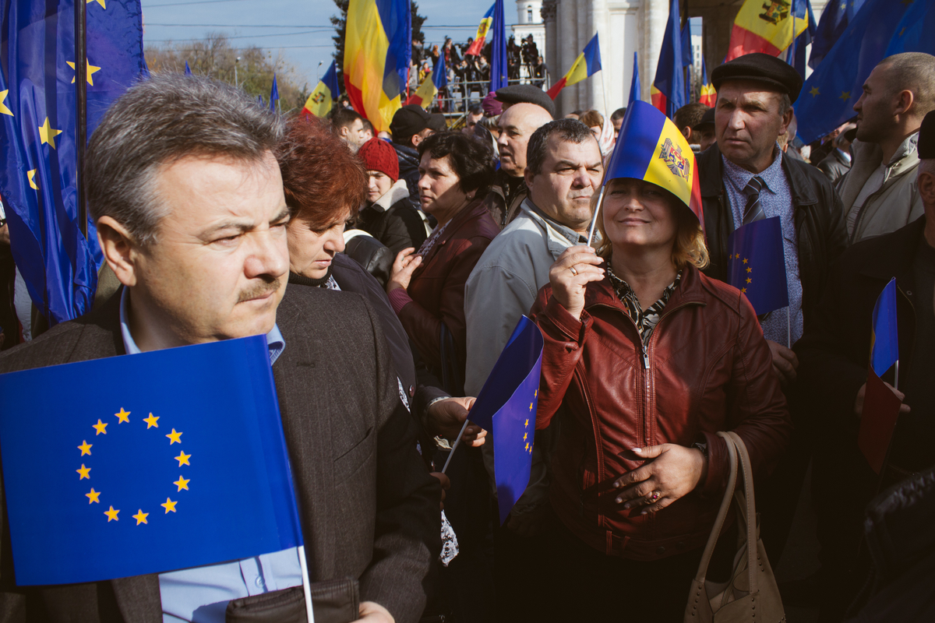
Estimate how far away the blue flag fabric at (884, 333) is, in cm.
186.6
